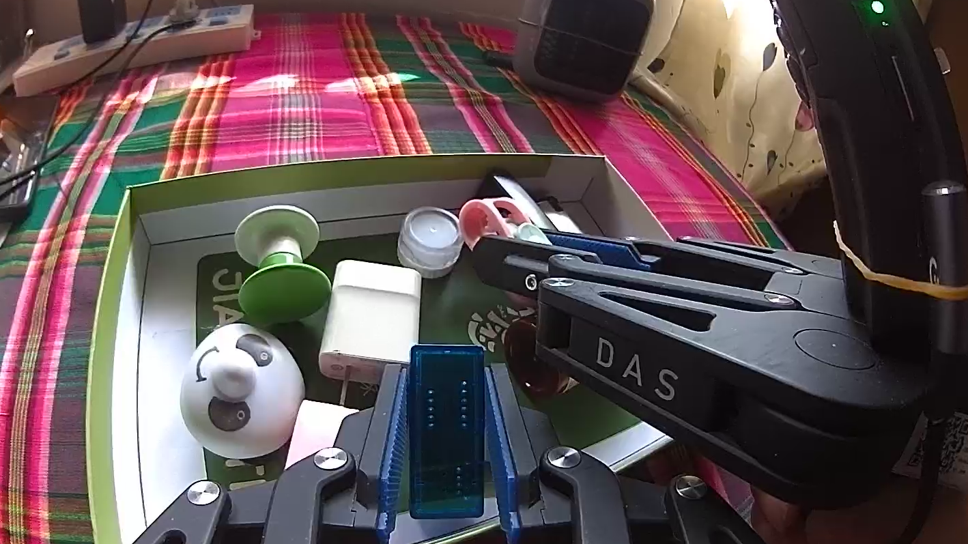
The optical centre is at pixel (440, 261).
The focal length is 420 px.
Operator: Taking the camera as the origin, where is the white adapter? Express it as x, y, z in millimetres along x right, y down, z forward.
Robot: (-23, 18, 138)
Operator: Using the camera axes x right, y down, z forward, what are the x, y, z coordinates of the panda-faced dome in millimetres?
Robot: (-60, 37, 110)
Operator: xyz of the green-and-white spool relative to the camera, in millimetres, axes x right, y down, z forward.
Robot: (-56, -2, 137)
